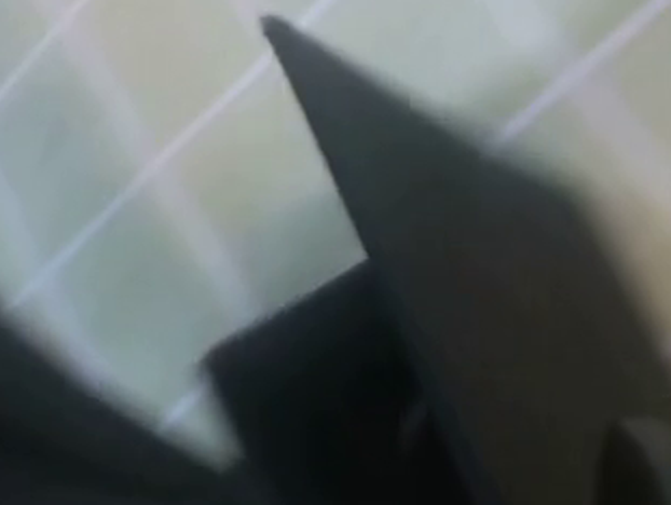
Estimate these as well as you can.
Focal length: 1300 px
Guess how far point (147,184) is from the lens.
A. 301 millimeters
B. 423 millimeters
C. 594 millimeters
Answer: A.
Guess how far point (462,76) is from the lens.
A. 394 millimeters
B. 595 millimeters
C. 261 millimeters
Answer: C.
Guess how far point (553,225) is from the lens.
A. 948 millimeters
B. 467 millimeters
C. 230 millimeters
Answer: C.
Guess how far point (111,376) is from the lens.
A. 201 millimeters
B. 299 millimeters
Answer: B.
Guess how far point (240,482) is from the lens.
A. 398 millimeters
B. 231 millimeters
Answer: B.
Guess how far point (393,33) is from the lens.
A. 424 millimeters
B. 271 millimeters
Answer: B.
